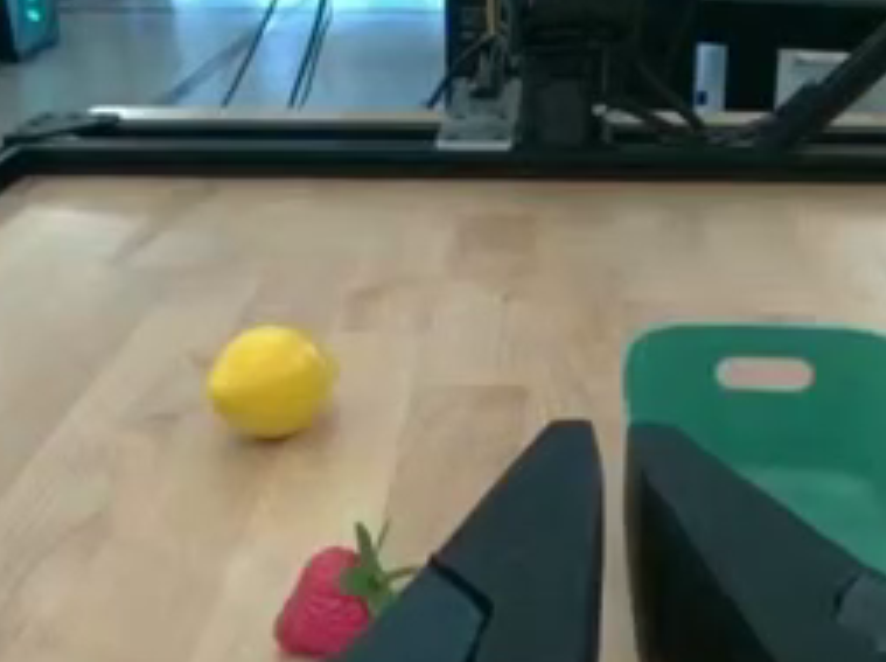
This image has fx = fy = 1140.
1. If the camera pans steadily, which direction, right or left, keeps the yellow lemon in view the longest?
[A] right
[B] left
[B]
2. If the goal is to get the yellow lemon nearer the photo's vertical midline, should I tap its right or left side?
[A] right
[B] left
[B]
